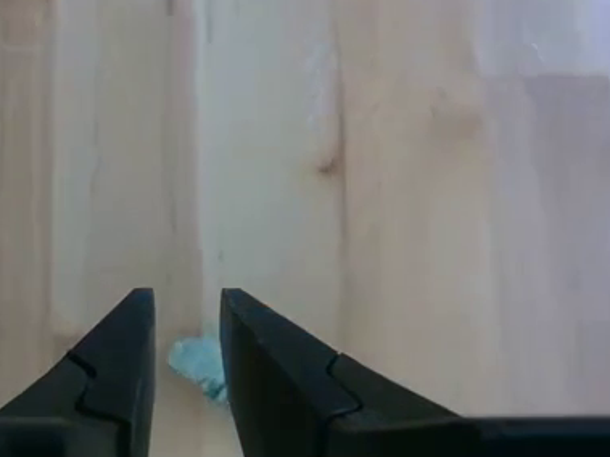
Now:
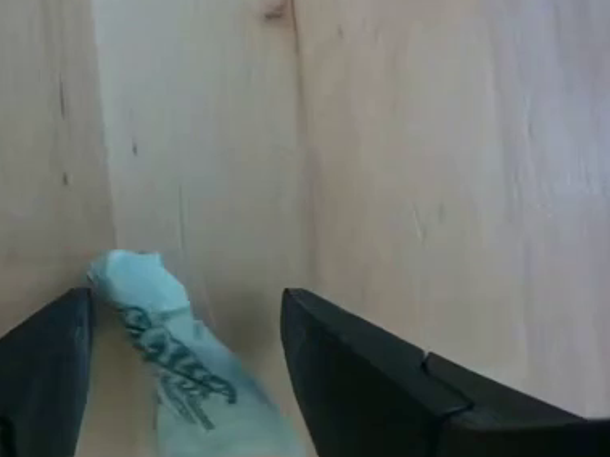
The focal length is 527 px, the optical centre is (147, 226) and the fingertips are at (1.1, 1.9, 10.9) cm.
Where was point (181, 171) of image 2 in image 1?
[252, 275]
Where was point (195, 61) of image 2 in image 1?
[268, 198]
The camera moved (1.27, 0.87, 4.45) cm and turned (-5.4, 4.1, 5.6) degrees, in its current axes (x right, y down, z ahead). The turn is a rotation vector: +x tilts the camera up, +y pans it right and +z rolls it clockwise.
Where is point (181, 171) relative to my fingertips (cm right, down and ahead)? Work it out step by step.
Match in image 1: (252, 275)
Lens distortion: small
Corrected for the turn = (252, 275) rotated by (5.4, -4.1, -5.6) degrees = (215, 216)
Disparity in y = 216 − 171 = 45 px
Pixels from centre = 216 − 226 = -10 px
Depth = (focal length × move down − pixels from centre × move ahead) ÷ disparity = (527 × 0.87 − (-10) × 4.45) ÷ 45 = (458.49 − (-44.5)) ÷ 45 = 502.99 ÷ 45 = 11.2 cm
Right of the camera = (x − centre x) × depth ÷ focal length = (181 − 147) × 11.2 ÷ 527 = 0.7 cm
Down from the camera = (y − centre y) × depth ÷ focal length = (171 − 226) × 11.2 ÷ 527 = -1.2 cm
Offset = (right, down, depth) − fingertips = (0.7, -1.2, 11.2) − (1.1, 1.9, 10.9) = (-0.4, -3.1, 0.3) cm
Is that point where the fingertips would close? no
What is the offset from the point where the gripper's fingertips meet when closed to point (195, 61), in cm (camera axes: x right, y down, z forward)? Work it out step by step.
Match in image 1: (268, 198)
Lens distortion: small
Corrected for the turn = (268, 198) rotated by (5.4, -4.1, -5.6) degrees = (224, 139)
Disparity in y = 139 − 61 = 78 px
Pixels from centre = 139 − 226 = -87 px
Depth = (focal length × move down − pixels from centre × move ahead) ÷ disparity = (527 × 0.87 − (-87) × 4.45) ÷ 78 = (458.49 − (-387.15)) ÷ 78 = 845.64 ÷ 78 = 10.8 cm
Right of the camera = (x − centre x) × depth ÷ focal length = (195 − 147) × 10.8 ÷ 527 = 1.0 cm
Down from the camera = (y − centre y) × depth ÷ focal length = (61 − 226) × 10.8 ÷ 527 = -3.4 cm
Offset = (right, down, depth) − fingertips = (1.0, -3.4, 10.8) − (1.1, 1.9, 10.9) = (-0.1, -5.3, -0.1) cm
Is that point where the fingertips would close? no
